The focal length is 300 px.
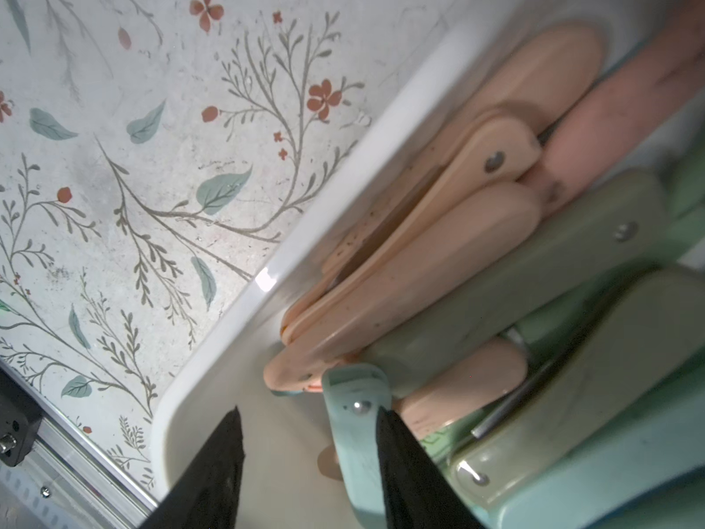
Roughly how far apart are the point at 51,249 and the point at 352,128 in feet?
0.60

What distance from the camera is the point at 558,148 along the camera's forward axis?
8.8cm

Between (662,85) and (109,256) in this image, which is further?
(109,256)

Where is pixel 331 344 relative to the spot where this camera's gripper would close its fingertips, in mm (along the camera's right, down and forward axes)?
(5, -25, 2)

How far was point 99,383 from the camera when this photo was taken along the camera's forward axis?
0.563 ft

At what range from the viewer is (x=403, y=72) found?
0.349 ft

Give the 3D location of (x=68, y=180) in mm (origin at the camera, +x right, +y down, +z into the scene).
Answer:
(-149, -41, 136)

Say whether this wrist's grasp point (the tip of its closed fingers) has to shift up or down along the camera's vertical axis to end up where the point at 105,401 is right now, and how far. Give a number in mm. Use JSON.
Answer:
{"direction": "down", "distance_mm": 35}

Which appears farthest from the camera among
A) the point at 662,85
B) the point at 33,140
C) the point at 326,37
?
the point at 33,140

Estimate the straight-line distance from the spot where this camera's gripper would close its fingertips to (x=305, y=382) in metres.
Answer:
0.01

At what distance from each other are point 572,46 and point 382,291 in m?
0.08

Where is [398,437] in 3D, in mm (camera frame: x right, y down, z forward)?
(12, 43, 83)

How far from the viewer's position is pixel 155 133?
0.12 m

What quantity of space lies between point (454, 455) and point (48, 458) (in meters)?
0.29

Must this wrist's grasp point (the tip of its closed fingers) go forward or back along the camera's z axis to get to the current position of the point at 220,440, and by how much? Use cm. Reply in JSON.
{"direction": "back", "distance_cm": 1.9}

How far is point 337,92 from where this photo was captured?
0.11 meters

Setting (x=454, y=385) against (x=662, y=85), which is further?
(x=454, y=385)

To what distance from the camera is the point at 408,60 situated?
0.11m

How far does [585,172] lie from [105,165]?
0.626 ft

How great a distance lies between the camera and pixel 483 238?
8.9cm

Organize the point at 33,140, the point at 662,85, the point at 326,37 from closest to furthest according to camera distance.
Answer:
the point at 662,85 → the point at 326,37 → the point at 33,140

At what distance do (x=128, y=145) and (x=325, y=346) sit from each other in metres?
0.13

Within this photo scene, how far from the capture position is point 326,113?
0.371 ft

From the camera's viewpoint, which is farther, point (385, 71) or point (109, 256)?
point (109, 256)

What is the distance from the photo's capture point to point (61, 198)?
0.14 metres

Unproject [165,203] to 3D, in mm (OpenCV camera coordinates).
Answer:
(-90, -27, 132)

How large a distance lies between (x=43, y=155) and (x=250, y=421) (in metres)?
0.17
